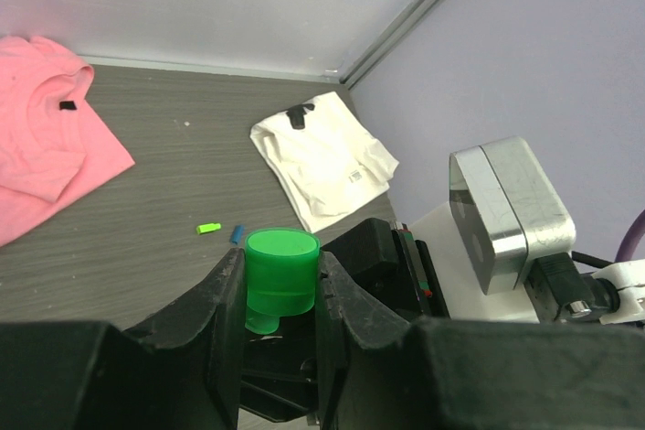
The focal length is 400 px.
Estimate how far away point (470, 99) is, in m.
0.687
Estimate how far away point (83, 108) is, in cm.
56.6
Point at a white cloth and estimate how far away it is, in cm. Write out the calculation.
Location: (332, 164)
Opposite edges: (304, 116), (358, 208)
Size in the image = sqrt((358 - 304)^2 + (208 - 116)^2) = 107 px
Actual size ≈ 20.0 cm
Depth = focal length * actual size / size in the image = 400 * 20.0 / 107 = 74.8 cm
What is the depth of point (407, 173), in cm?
81.4
